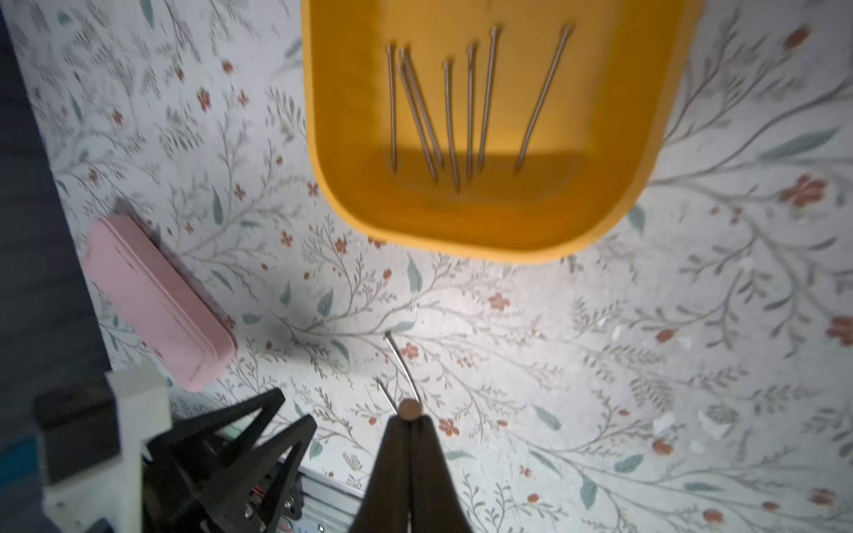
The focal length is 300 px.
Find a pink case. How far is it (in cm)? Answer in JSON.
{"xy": [125, 265], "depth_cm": 31.9}
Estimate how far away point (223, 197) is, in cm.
28.7
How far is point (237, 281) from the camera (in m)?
0.31
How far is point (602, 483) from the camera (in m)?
0.23
